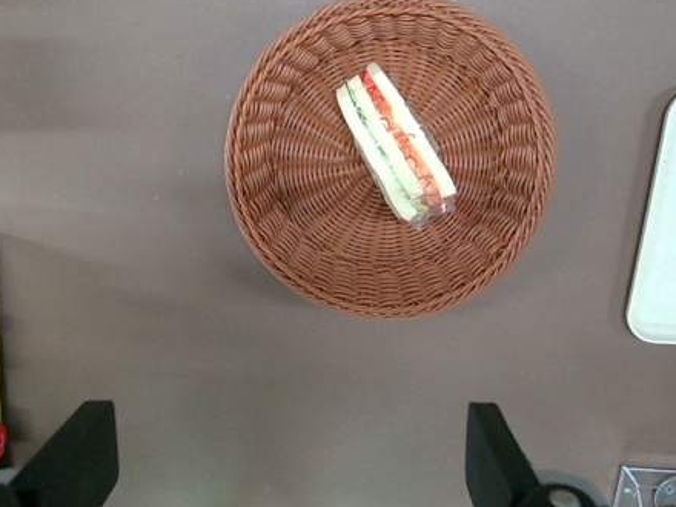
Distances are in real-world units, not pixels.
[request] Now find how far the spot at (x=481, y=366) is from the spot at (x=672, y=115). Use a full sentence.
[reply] The distance from the spot at (x=672, y=115) to the spot at (x=481, y=366) is 31.5 cm.
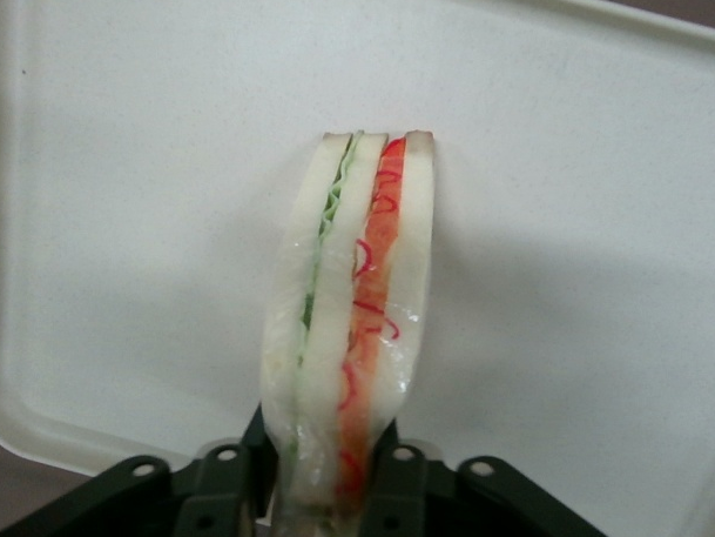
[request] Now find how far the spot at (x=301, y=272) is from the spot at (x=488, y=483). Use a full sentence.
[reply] The distance from the spot at (x=488, y=483) to the spot at (x=301, y=272) is 7.4 cm.
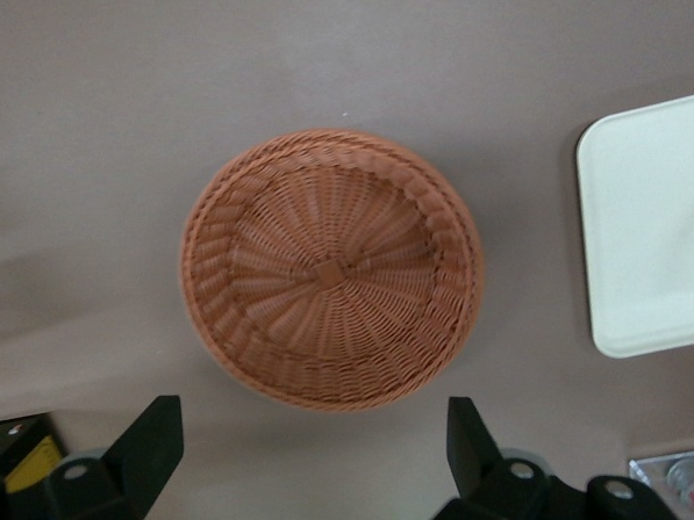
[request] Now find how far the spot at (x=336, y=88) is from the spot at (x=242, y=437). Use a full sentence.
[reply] The distance from the spot at (x=242, y=437) to the spot at (x=336, y=88) is 42.8 cm.
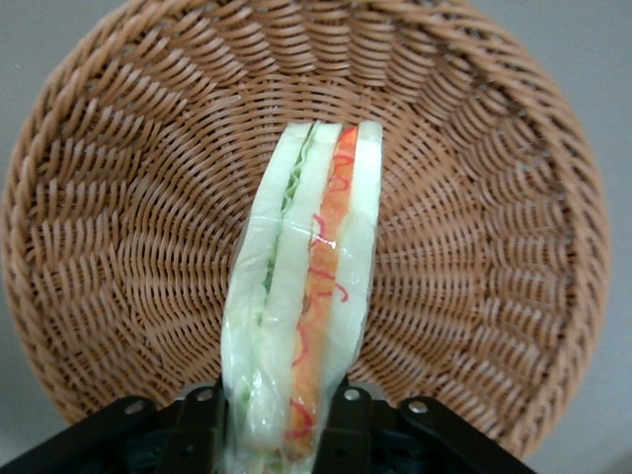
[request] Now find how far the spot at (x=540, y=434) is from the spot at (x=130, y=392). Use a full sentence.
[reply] The distance from the spot at (x=130, y=392) to the spot at (x=540, y=434) is 22.7 cm.
